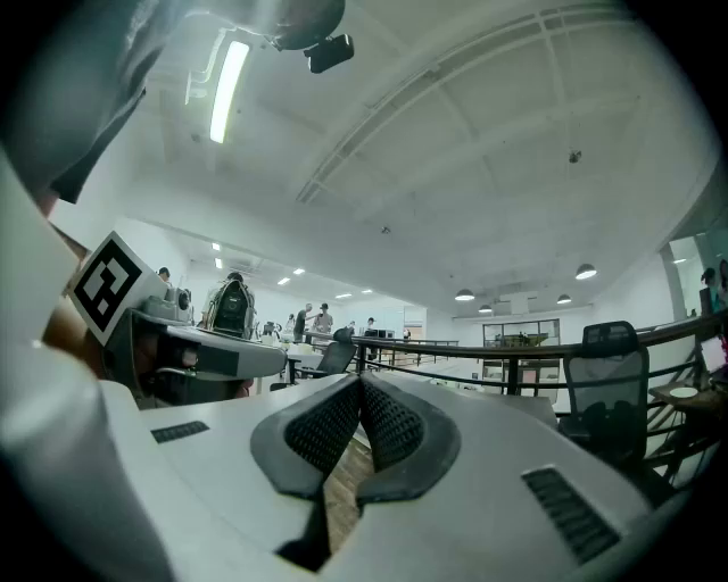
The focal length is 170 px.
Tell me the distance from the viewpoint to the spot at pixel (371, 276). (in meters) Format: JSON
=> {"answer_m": 4.22}
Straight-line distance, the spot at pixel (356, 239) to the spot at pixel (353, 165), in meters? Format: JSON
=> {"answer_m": 1.68}
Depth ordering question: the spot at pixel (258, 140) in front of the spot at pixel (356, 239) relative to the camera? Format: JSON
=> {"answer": true}
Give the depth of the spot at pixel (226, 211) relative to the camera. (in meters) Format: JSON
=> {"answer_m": 2.40}
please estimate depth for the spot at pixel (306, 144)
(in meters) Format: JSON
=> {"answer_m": 2.06}
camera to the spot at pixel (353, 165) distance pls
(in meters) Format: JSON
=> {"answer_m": 2.52}
